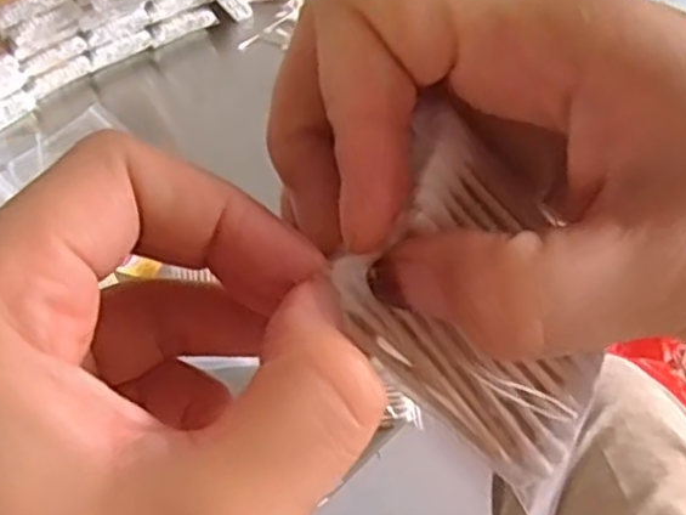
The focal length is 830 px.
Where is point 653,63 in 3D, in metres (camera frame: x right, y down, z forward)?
(0.052, -0.033, 0.143)

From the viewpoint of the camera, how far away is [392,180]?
6.11 inches

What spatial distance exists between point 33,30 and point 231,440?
579mm

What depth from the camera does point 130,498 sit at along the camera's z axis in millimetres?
121

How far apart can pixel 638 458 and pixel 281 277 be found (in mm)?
505

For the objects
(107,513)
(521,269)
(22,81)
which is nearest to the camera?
(107,513)

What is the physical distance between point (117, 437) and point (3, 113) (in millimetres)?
599

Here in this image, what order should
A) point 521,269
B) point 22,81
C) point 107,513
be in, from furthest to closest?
point 22,81
point 521,269
point 107,513

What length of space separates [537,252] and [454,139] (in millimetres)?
38

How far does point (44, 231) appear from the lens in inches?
5.26

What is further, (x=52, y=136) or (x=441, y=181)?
(x=52, y=136)

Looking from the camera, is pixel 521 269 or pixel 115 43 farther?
pixel 115 43

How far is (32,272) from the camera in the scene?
0.424 feet

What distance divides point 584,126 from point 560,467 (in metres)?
0.084

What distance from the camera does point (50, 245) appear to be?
13.3cm

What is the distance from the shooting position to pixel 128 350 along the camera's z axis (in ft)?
0.560

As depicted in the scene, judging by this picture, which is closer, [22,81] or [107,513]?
[107,513]

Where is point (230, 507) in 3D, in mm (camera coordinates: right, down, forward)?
(-17, 37, 124)

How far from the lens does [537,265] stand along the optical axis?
143 millimetres

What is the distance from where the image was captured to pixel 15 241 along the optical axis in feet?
0.429

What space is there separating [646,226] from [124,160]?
91mm

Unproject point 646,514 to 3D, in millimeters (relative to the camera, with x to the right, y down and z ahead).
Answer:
(190, 161, 546)

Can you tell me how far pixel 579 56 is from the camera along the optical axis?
14.4 cm
